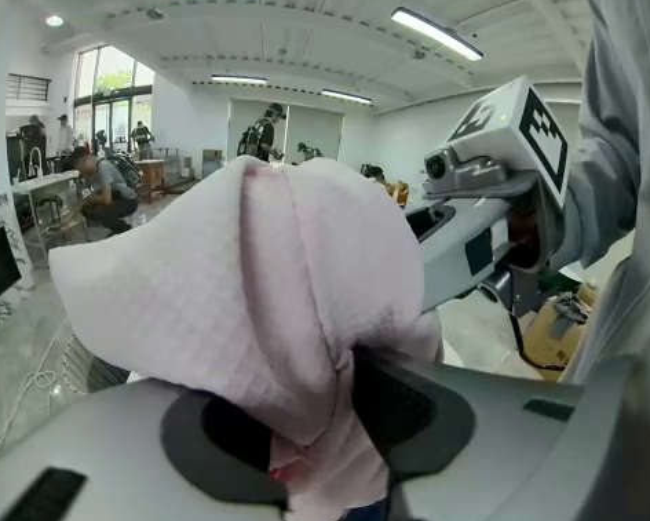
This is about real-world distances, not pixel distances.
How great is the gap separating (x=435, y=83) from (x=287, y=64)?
2939 mm

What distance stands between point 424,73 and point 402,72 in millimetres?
405

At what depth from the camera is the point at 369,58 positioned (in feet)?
8.525

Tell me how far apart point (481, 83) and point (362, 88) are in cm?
236.2

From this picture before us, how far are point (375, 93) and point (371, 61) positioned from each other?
3.585 feet

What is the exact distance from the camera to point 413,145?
4.165m

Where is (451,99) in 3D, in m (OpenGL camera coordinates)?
(2.496, 3.074, -3.067)

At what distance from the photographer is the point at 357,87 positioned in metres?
3.597

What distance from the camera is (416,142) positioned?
4089 mm

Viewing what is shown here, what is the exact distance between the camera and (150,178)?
2.949 m

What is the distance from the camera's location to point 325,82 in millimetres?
3525

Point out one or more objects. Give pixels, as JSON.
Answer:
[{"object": "pink cloth", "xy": [267, 297]}]

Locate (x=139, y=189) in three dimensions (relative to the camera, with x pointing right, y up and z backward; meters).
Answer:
(-3.384, 1.270, -2.882)

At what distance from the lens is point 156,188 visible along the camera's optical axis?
3.269 m

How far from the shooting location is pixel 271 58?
9.431ft
